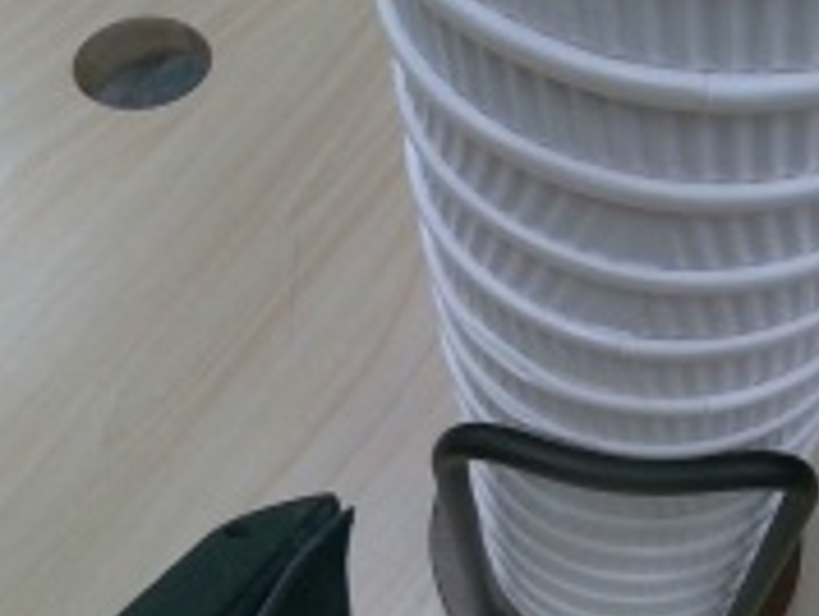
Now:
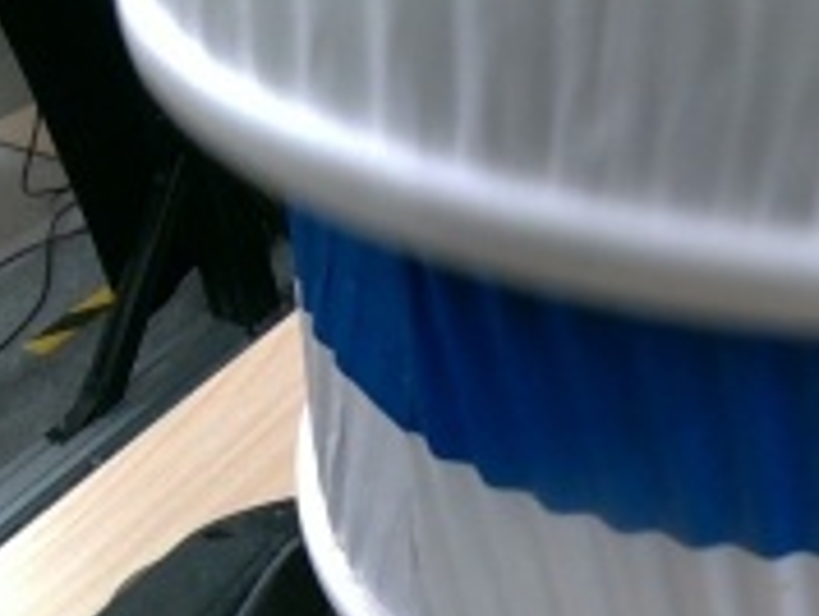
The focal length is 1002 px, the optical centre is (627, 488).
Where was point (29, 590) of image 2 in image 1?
out of view
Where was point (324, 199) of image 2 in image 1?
out of view
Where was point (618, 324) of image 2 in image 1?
out of view
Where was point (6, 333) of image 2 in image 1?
out of view
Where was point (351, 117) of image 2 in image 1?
out of view
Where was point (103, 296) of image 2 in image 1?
out of view
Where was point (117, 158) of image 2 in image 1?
out of view
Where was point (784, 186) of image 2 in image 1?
out of view
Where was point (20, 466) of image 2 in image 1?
out of view
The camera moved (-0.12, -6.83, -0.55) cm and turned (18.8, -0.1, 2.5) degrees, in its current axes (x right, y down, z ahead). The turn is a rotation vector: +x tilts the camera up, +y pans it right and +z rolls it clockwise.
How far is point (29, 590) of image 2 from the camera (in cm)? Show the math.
Match in image 1: out of view, so can't triangulate
Estimated depth ≈ 40.8 cm
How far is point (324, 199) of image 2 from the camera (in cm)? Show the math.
Match in image 1: out of view, so can't triangulate
Estimated depth ≈ 4.9 cm
